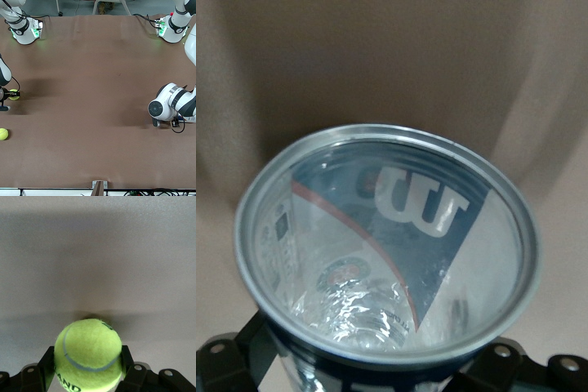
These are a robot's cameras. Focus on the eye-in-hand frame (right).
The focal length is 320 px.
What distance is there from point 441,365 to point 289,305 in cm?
8.6

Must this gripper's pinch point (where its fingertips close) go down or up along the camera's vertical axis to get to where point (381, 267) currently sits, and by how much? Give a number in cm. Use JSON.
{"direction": "up", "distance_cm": 2.8}

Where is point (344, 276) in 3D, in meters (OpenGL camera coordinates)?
(-0.024, -0.041, -0.160)

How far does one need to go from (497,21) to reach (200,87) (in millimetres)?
88

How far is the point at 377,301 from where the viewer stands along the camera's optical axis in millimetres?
171

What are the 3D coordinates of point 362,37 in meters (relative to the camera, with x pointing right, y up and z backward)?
(-0.008, 0.044, -0.087)

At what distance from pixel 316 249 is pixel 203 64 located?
0.269 ft

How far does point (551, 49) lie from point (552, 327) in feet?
0.757

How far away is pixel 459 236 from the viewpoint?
13.1cm

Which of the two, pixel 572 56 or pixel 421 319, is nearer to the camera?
pixel 572 56

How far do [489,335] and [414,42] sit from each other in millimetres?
82

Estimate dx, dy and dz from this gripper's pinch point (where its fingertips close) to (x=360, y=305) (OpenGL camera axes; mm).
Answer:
(-5, 4, -7)

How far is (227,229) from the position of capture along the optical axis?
140 mm

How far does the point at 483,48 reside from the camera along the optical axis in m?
0.092

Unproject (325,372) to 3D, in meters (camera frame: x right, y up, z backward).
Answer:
(-0.017, -0.044, -0.078)

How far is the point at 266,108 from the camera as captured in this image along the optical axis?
0.100 m

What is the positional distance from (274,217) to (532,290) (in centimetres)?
8.4

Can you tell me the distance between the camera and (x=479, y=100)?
0.104m

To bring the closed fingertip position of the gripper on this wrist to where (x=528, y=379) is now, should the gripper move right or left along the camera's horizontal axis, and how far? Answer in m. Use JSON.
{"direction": "right", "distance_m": 0.057}

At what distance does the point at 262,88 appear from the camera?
9.6 centimetres

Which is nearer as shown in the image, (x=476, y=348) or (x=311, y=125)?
(x=476, y=348)

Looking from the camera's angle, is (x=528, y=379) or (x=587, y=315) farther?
(x=587, y=315)

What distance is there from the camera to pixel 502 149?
0.119m

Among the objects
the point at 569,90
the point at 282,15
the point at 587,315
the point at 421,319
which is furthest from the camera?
the point at 587,315

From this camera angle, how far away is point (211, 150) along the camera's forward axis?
0.110 m

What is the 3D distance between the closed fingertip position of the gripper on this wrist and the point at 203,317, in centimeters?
11.3

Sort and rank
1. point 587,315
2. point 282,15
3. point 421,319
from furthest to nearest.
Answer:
point 587,315 > point 421,319 > point 282,15
